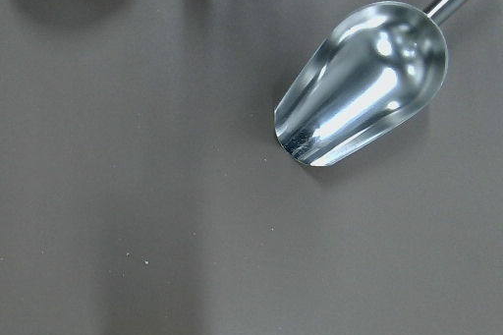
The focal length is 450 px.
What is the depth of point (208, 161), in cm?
42.1
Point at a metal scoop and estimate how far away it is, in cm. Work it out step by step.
Pixel: (361, 87)
Edge pixels: (358, 11), (428, 103)
Apparent size = √((428 - 358)² + (103 - 11)²) = 116 px
Real size ≈ 9.6 cm
Distance = focal length · real size / apparent size = 450 · 9.6 / 116 = 37.2 cm
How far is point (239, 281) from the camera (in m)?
0.410
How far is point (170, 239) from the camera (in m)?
0.420
